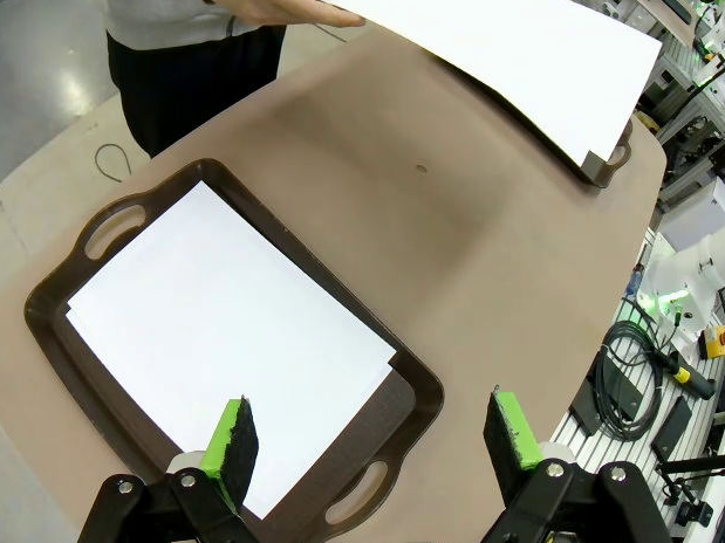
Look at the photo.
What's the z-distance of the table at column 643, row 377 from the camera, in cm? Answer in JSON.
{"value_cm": 71.0}
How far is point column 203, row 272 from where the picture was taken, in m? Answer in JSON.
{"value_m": 0.434}
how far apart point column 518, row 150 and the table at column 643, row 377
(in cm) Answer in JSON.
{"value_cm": 52.9}
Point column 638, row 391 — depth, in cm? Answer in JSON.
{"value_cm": 68.4}
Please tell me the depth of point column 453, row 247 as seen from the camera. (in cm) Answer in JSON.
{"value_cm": 52.7}
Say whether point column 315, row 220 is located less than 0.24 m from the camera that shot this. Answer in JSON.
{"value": false}
